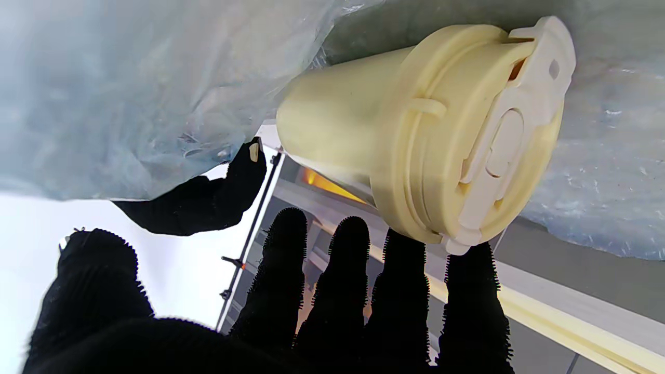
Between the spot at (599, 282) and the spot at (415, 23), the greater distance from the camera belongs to the spot at (599, 282).
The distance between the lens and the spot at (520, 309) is 393 mm.
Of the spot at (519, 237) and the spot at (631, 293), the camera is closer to the spot at (631, 293).
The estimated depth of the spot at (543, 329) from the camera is 364 mm.
